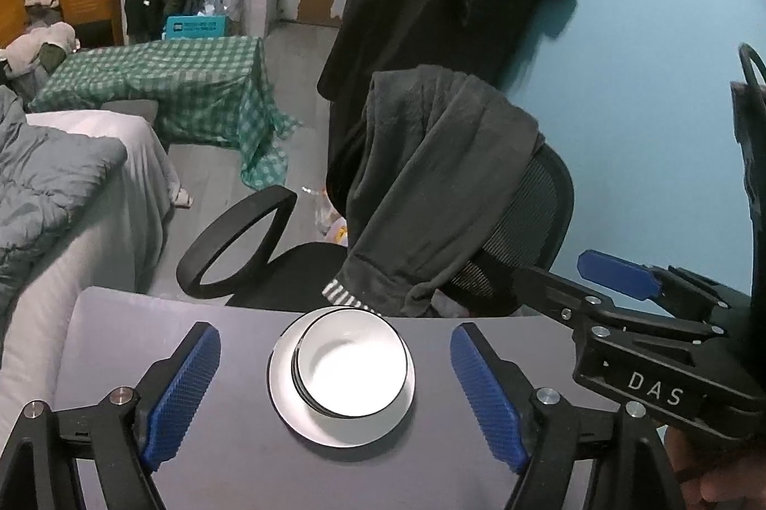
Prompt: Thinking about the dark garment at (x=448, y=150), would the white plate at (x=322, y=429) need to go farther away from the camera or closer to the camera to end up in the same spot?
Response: Farther

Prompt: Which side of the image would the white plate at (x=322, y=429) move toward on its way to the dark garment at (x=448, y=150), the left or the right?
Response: Right

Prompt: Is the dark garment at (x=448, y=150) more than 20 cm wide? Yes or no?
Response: Yes

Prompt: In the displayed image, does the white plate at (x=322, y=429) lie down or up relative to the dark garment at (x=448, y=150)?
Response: Down

